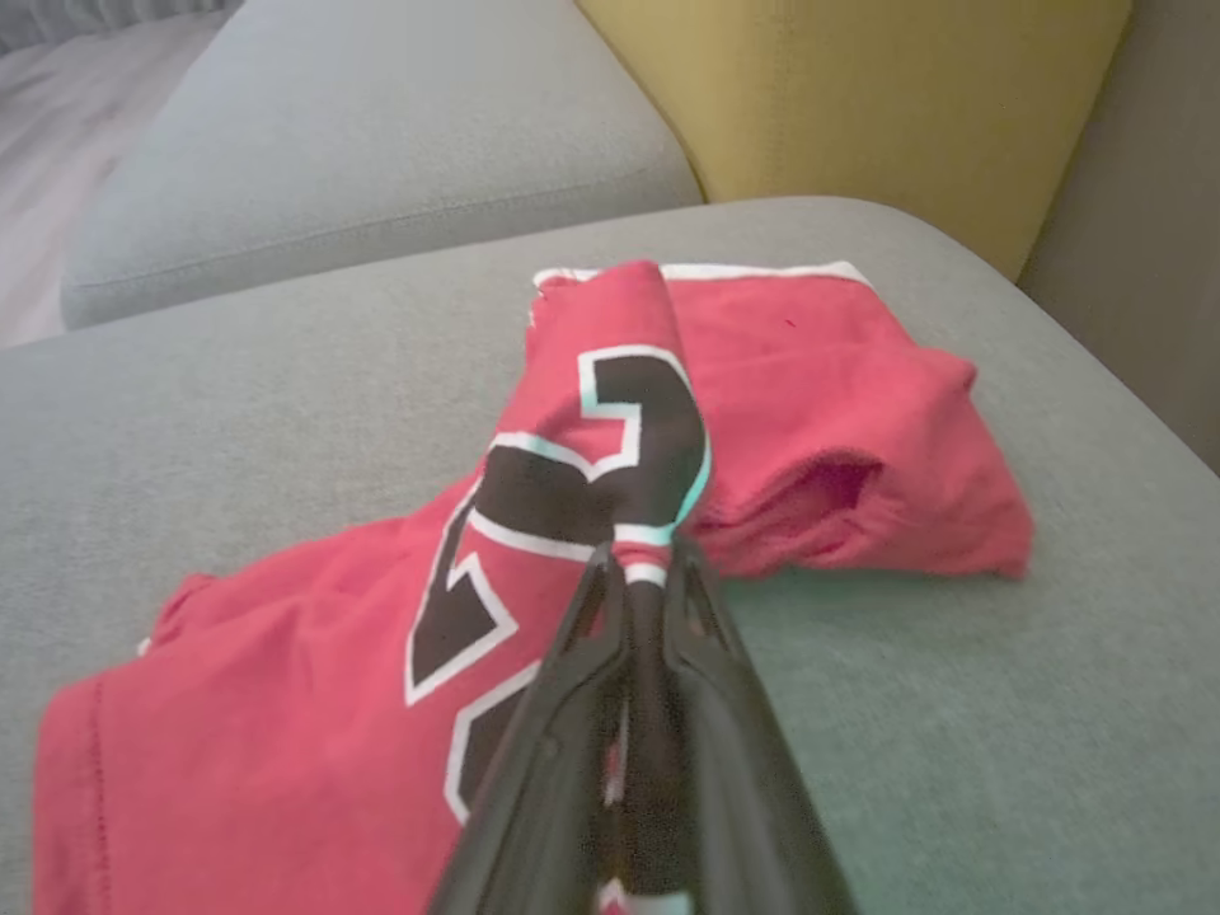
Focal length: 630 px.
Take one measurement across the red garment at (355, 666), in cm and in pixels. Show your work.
Real span ≈ 29.2 cm
Opposite edges: (34, 846), (926, 348)
Apparent span = sqrt((926 - 34)^2 + (846 - 348)^2) = 1022 px
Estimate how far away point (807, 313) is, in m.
0.249
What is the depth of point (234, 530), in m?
0.227
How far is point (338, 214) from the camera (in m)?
0.483
